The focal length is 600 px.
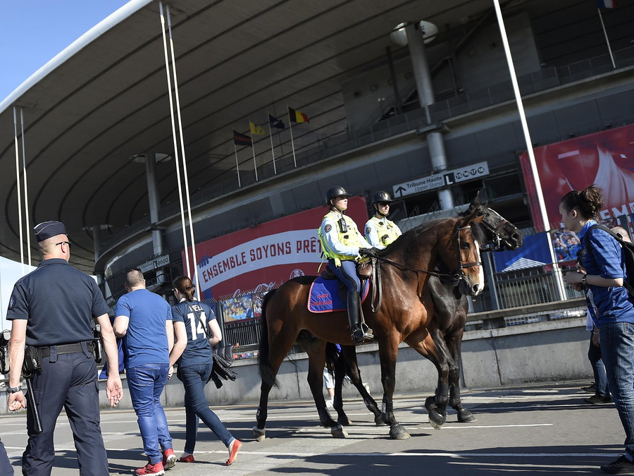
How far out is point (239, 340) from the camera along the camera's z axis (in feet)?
53.3

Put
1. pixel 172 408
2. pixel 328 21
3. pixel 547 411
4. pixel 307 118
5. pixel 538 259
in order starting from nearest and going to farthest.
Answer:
pixel 547 411 → pixel 538 259 → pixel 172 408 → pixel 328 21 → pixel 307 118

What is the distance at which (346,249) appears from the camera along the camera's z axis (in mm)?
7415

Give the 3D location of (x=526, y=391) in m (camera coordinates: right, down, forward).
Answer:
(3.49, 2.55, 10.19)

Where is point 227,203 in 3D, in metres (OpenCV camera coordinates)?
(-5.62, -2.16, 37.32)

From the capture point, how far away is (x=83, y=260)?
222 ft

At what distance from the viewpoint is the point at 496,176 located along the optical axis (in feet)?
91.4

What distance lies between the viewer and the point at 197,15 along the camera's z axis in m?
26.5

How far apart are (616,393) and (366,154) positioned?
92.9 ft

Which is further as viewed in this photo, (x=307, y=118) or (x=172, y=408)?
(x=307, y=118)

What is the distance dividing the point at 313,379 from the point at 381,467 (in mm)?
3199

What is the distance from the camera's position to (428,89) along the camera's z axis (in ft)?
100

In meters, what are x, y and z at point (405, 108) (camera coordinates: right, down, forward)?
(4.93, -7.25, 33.85)

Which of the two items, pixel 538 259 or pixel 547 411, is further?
pixel 538 259

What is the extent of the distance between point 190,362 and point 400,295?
2582mm

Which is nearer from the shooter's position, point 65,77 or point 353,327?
point 353,327

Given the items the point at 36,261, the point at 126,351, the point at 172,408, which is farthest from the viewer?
the point at 36,261

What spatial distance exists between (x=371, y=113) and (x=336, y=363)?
27921 millimetres

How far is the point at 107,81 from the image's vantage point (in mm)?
30591

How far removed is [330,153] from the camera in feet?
107

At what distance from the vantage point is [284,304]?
822cm

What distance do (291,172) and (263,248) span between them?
4.99m

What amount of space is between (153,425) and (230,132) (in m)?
35.7
